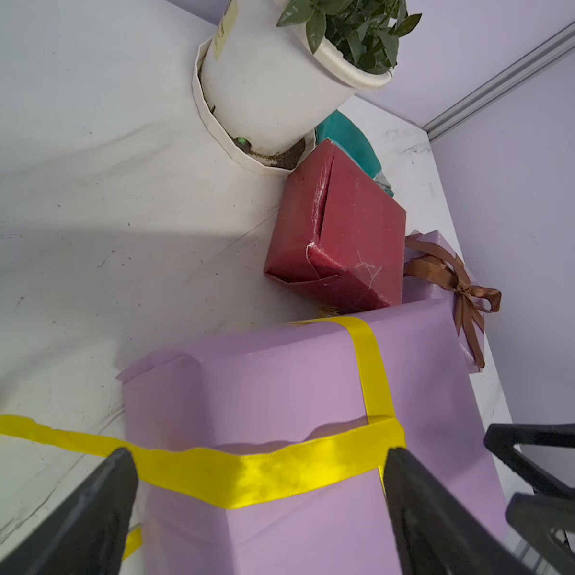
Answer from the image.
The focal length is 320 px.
Tell me which is farther from the gripper's fingertips, the small lilac box located at <428, 239> or the white flowerpot located at <260, 99>.
the small lilac box
What should the robot do to move the small lilac box located at <428, 239> to where the brown bow located at <455, 283> is? Give the distances along the camera's left/right, up/down and forward/back. In meters, please.
0.024 metres to the right; 0.054 metres down; 0.021 metres back
